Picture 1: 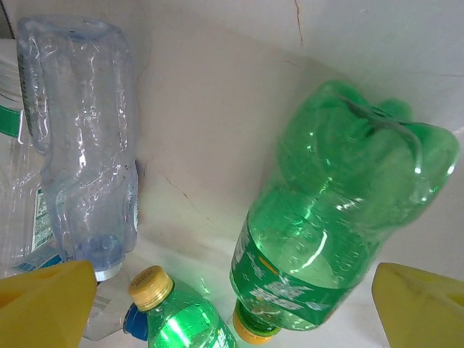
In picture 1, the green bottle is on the right.
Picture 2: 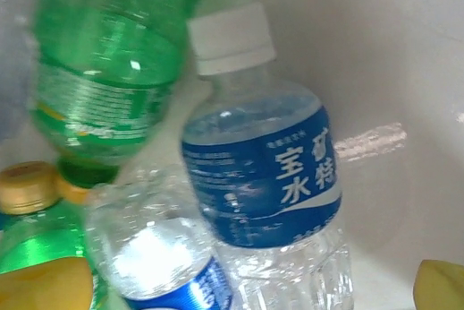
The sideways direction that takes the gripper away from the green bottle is right.
